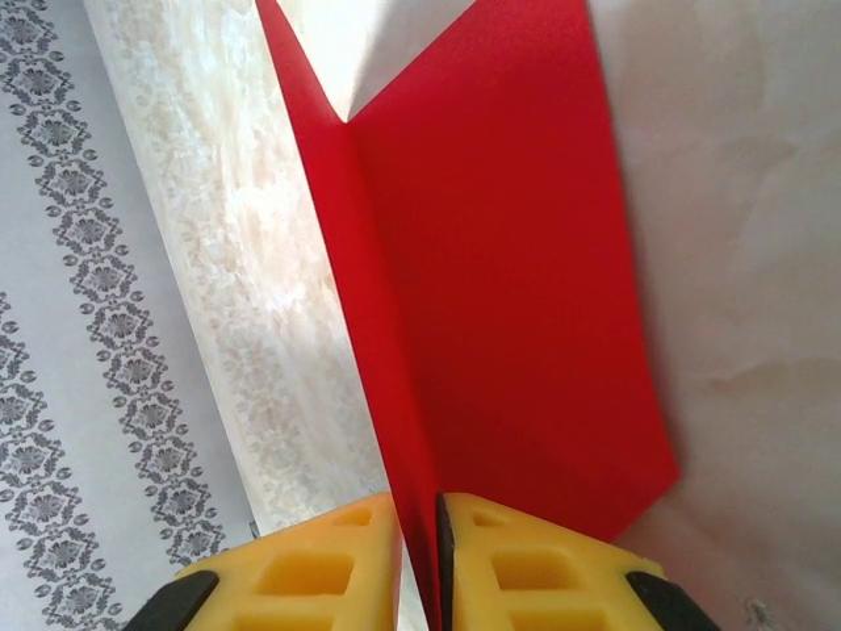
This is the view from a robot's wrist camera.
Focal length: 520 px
How much should the claw move across and up or down to aim at the sheet at (x=526, y=263) (millimeters)?
=> right: 22; up: 36
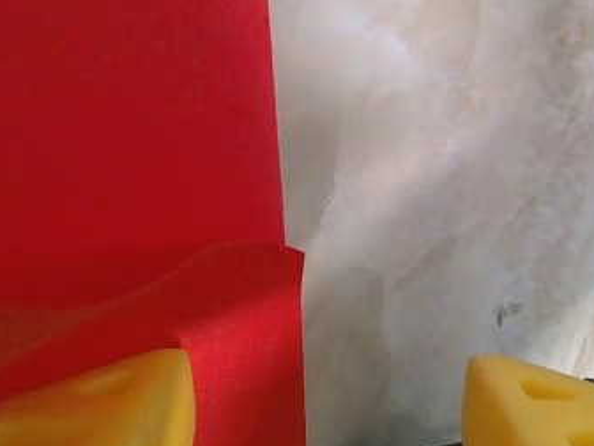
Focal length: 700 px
How much should the claw move across and up or down to aim at the red paper at (x=16, y=36) (millimeters)?
=> left: 30; up: 51
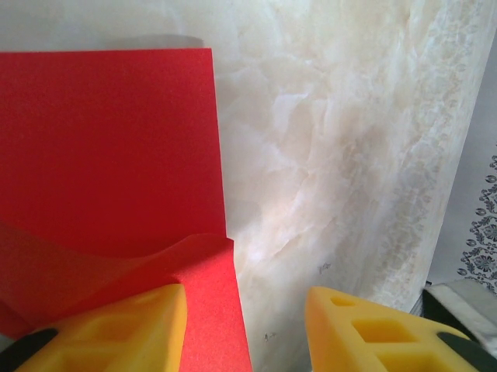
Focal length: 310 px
How much should the claw move across and up or down to aim at the paper at (x=109, y=156) (millimeters)?
=> left: 30; up: 49
